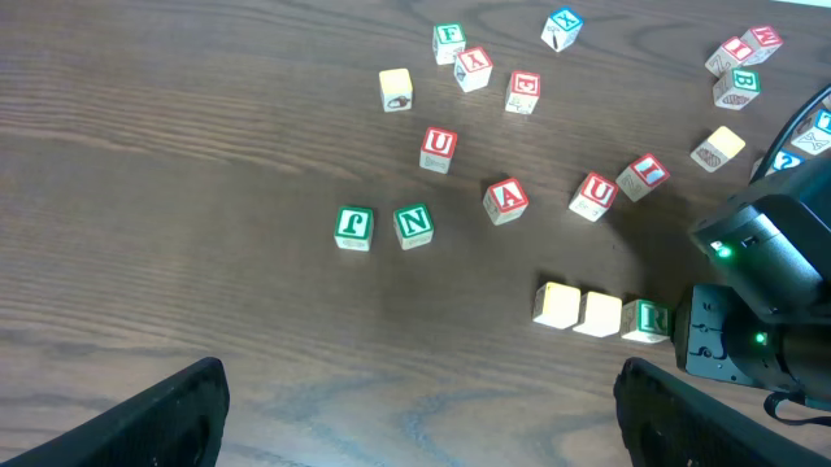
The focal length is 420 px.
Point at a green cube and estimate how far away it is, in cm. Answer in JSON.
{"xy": [644, 318], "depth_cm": 35.5}
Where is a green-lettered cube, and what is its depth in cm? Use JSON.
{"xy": [353, 227], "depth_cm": 37.3}
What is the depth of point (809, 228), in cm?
18.6
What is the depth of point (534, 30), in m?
0.511
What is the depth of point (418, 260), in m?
0.396
